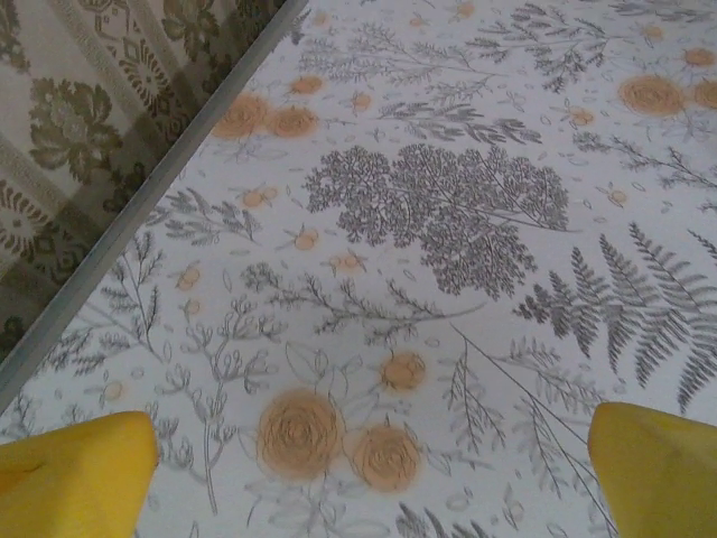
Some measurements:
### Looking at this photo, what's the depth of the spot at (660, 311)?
0.214 meters from the camera.

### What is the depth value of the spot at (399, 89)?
Around 0.311 meters.

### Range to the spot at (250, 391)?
Depth: 0.212 meters.

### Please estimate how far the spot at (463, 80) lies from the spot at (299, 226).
Around 0.164 meters.

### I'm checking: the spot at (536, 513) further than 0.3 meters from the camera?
No.

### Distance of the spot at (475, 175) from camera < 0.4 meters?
Yes.

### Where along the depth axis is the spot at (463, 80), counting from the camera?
Depth: 0.311 meters.

